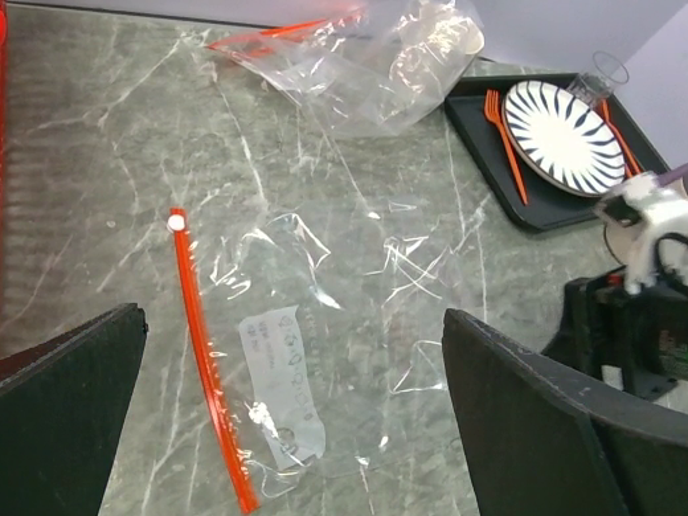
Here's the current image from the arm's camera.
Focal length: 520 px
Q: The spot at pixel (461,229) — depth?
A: 603 millimeters
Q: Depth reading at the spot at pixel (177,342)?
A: 420 millimeters
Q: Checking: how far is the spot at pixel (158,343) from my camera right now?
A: 414 millimeters
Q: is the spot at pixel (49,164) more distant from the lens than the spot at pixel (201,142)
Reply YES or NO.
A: NO
